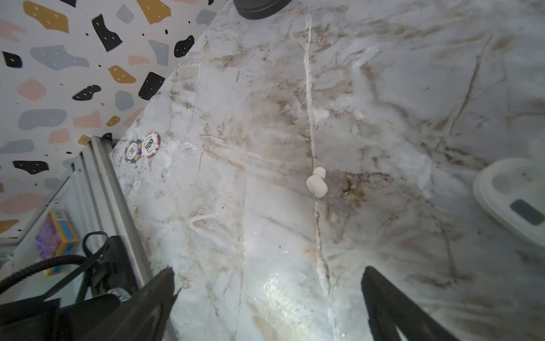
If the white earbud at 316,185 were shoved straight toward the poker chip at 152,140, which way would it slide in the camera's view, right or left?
left

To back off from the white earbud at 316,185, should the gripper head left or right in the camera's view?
left

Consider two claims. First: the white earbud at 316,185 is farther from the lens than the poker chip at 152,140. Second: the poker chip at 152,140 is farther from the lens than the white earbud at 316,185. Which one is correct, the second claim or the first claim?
the second claim

